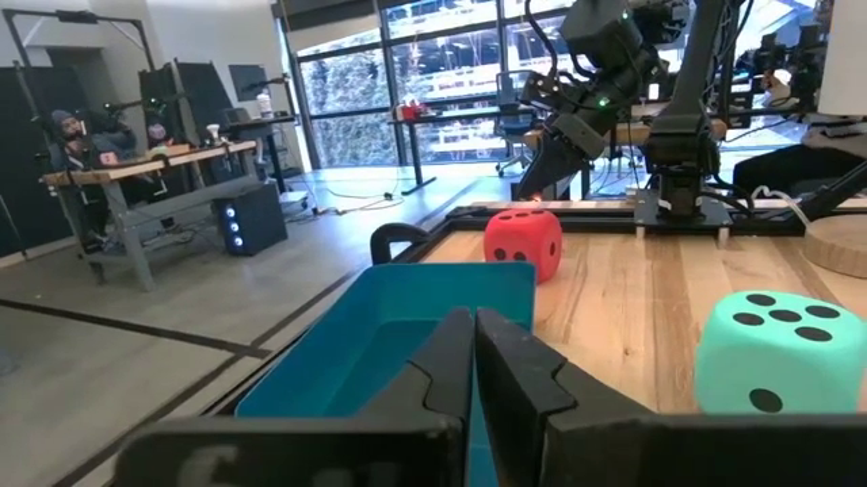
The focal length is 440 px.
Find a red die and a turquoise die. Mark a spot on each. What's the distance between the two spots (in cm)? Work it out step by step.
Red die: pixel (522, 232), depth: about 53.6 cm
Turquoise die: pixel (780, 356), depth: about 25.9 cm
Offset across the image: about 13.2 cm
Depth offset = 53.6 - 25.9 = 27.7 cm
Total distance = sqrt(offset across the image^2 + depth offset^2) = sqrt(13.2^2 + 27.7^2) = 30.7 cm
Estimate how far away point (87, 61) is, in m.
3.878
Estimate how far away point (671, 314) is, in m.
0.449
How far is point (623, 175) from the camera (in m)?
3.208
